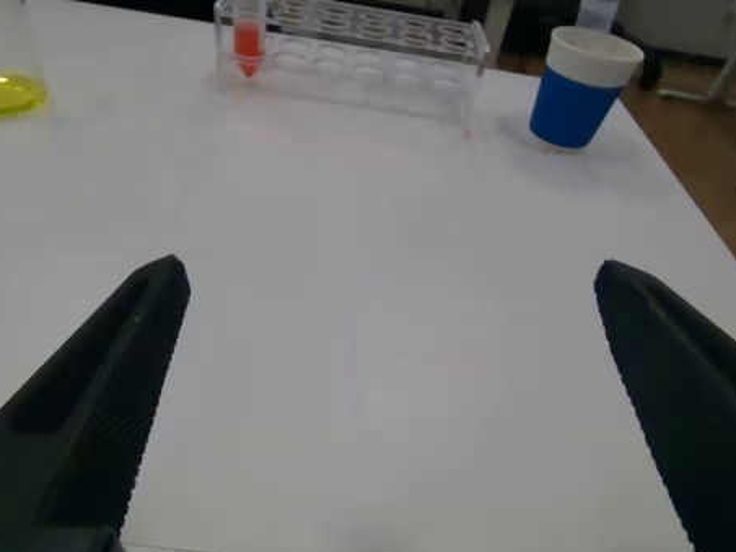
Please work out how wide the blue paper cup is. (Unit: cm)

6.5 centimetres

